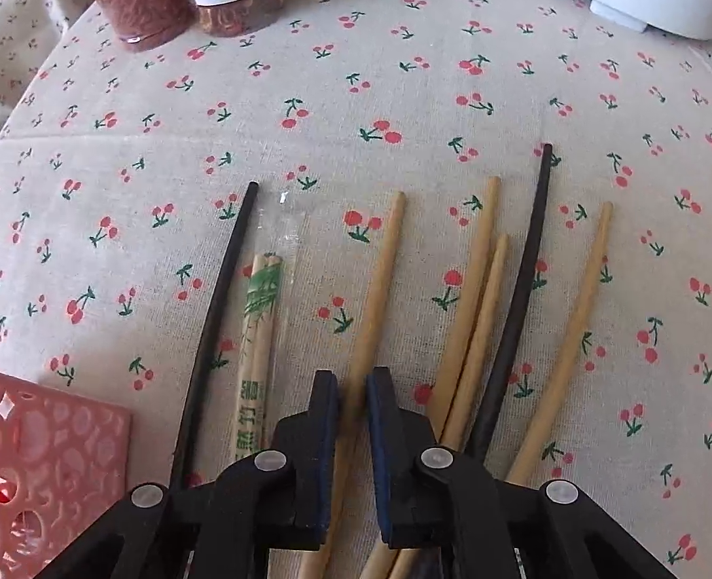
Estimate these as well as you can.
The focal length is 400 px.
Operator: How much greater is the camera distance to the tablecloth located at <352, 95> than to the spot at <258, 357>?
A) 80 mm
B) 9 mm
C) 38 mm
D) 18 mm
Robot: C)
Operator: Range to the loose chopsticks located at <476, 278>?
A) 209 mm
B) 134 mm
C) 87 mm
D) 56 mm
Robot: B)
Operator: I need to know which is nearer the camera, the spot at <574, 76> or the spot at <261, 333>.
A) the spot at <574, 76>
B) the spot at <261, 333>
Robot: B)
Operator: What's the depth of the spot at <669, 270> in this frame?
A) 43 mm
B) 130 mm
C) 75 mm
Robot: B)
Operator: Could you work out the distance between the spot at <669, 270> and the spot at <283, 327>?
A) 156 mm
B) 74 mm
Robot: A)
